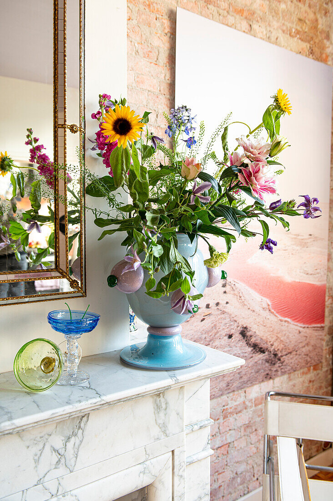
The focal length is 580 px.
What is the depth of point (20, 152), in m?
1.617
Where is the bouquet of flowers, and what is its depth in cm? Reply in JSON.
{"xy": [188, 189], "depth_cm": 165.4}
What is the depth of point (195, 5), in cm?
236.3
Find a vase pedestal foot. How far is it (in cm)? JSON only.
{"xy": [163, 351], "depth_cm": 169.9}
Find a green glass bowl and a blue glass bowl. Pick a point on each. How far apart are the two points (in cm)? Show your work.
Green glass bowl: at (38, 365), depth ≈ 149.5 cm
Blue glass bowl: at (73, 324), depth ≈ 155.9 cm
Difference across the image ≈ 12.7 cm
Depth difference = 155.9 − 149.5 = 6.4 cm
Distance = √(difference across the image² + depth difference²) = √(12.7² + 6.4²) = 14.2 cm
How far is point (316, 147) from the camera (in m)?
2.968
